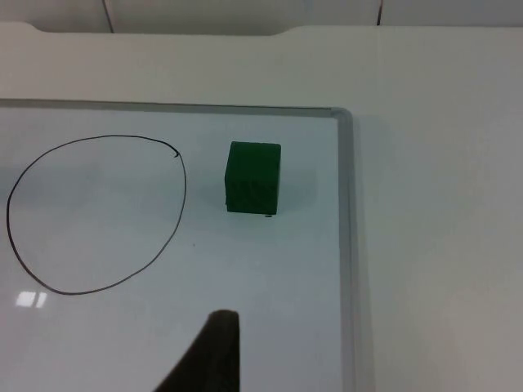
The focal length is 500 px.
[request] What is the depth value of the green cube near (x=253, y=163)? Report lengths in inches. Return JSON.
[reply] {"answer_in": 18.1}
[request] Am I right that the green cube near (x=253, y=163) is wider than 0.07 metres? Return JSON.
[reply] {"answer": false}
